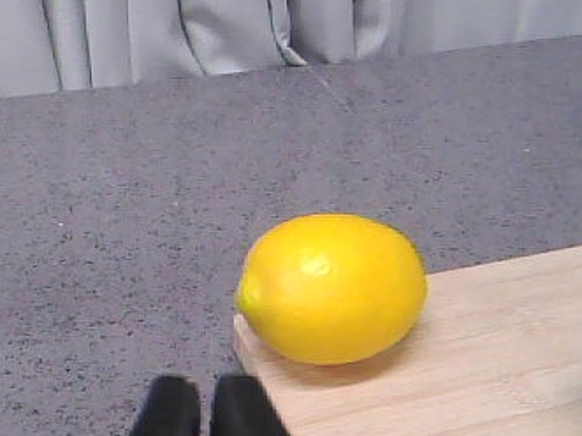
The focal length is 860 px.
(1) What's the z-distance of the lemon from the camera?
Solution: That's 0.343 meters.
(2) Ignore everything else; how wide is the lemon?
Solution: Around 0.081 meters across.
